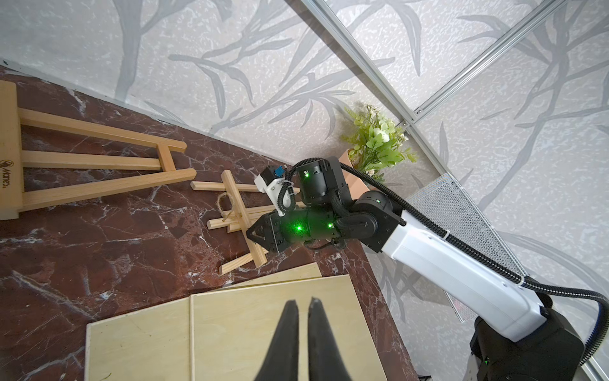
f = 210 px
[INFO] range to the surface at column 203, row 260: 39.7 cm
[INFO] the surface at column 506, row 185 depth (from camera): 62.5 cm
[INFO] distance from camera to the surface at column 160, row 342: 29.3 cm
[INFO] dist the surface at column 111, row 204 to the surface at column 174, row 344: 22.7 cm
[INFO] the surface at column 174, row 344 depth: 30.1 cm
[INFO] the surface at column 300, row 11 distance to camera: 45.4 cm
